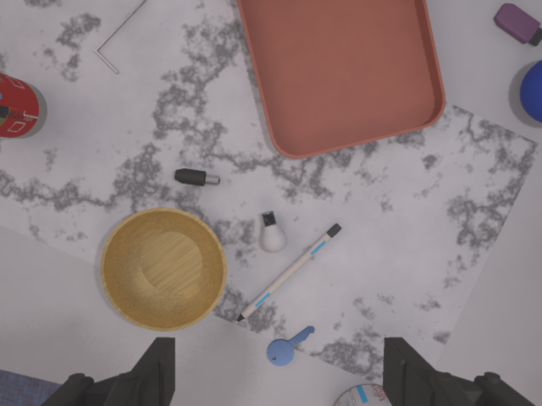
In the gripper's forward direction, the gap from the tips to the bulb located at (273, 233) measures 0.22 m.
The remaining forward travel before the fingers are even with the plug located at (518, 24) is 0.23 m.
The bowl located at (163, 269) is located 0.26 m from the end effector's fingertips.
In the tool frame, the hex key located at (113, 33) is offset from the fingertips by 0.13 m left, 0.19 m up and 0.24 m forward.
